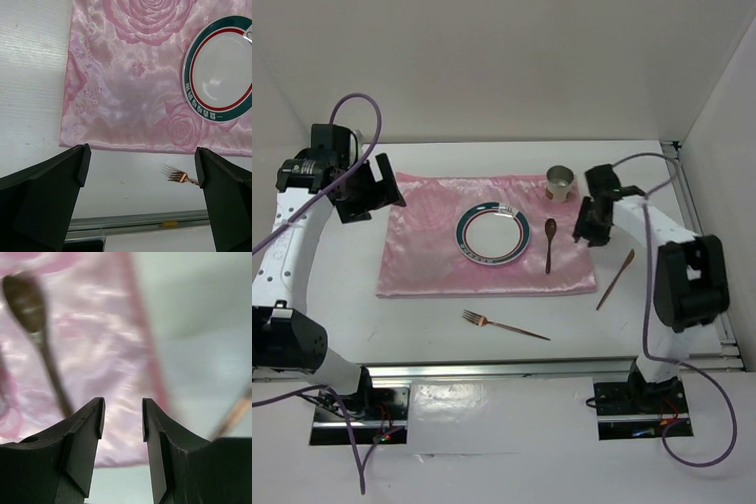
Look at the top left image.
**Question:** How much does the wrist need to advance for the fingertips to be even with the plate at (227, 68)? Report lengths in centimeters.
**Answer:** 26.8 cm.

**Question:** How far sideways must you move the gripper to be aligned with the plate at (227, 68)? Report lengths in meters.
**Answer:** 0.157 m right.

